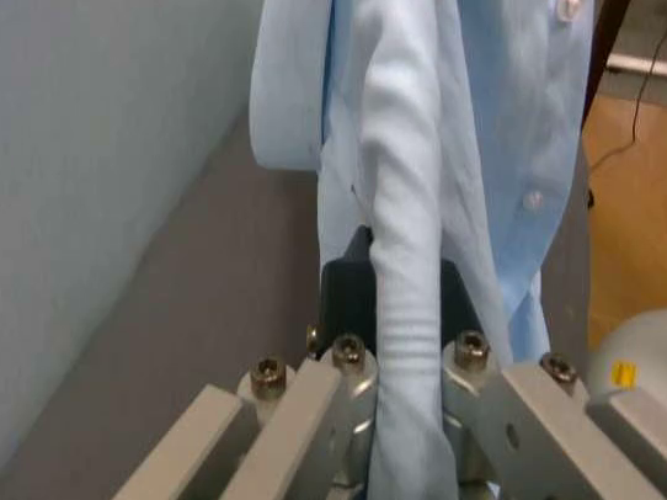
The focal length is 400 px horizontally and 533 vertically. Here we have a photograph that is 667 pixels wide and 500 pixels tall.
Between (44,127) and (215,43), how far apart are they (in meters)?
0.319

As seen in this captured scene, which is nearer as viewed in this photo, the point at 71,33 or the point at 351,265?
the point at 351,265

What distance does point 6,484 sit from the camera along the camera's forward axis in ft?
1.499

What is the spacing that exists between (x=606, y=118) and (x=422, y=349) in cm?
152.3

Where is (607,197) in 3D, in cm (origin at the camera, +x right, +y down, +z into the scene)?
(78.2, -11.2, 110.9)

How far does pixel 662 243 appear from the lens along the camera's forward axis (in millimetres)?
1013

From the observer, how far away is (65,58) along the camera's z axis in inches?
18.56

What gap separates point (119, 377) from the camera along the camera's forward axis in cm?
51.3

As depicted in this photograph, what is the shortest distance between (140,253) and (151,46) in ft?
0.753

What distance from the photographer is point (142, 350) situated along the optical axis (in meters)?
0.531

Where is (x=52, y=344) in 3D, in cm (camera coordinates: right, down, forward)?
(-35.4, 8.9, 50.2)

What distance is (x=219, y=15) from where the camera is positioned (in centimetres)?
69.7

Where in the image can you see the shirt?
[410,205]

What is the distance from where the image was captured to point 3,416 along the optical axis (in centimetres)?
45.9

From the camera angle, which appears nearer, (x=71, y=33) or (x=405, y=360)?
(x=405, y=360)

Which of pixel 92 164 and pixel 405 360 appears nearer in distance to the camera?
pixel 405 360

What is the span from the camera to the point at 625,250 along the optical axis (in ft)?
3.304

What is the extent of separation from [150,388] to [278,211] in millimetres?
266
